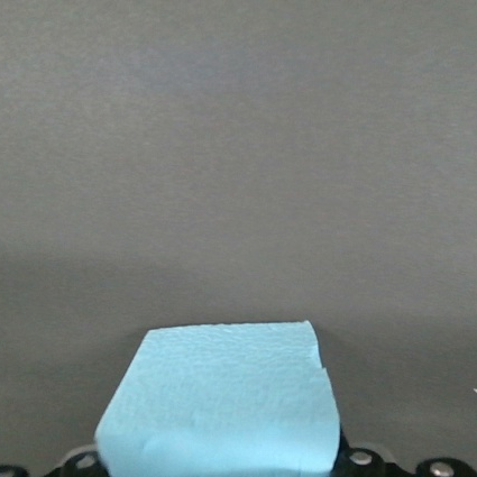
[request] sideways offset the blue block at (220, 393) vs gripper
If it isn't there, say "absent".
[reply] Left 2 mm.
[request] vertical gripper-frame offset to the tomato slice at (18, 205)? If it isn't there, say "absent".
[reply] absent
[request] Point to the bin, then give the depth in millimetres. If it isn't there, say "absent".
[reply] absent
